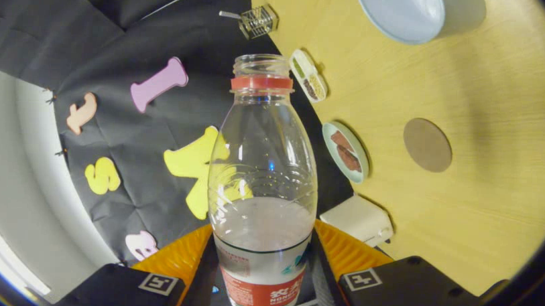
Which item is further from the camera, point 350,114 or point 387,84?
point 350,114

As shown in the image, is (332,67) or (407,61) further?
(332,67)

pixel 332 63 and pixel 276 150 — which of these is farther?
pixel 332 63

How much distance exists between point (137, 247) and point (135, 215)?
0.242 m

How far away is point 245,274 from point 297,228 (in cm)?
4.5

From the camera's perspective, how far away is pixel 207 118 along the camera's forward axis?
0.809m

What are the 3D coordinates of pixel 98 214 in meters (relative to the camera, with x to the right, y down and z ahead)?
(-0.986, 0.441, 0.927)

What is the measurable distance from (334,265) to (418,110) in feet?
1.107

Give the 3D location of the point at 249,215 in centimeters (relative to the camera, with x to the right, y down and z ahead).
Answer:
(-1.1, 3.5, 10.2)

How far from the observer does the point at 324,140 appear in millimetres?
747

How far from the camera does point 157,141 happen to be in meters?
0.850

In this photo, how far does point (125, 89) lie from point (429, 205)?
1.232 meters

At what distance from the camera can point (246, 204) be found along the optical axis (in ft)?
0.333

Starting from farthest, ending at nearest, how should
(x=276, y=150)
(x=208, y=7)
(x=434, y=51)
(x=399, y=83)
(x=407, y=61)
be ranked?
(x=208, y=7)
(x=399, y=83)
(x=407, y=61)
(x=434, y=51)
(x=276, y=150)

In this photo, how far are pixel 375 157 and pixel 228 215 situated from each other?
0.532 m

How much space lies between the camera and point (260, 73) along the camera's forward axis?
0.098 m

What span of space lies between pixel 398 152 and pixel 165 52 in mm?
997

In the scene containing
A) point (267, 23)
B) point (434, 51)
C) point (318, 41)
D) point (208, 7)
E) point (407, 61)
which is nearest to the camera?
point (434, 51)

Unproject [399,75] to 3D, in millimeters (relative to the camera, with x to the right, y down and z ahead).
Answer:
(217, -142, 302)

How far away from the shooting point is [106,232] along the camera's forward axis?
0.941 metres

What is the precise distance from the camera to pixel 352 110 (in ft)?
1.752

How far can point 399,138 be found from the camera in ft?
1.325

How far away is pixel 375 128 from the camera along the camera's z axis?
474 millimetres
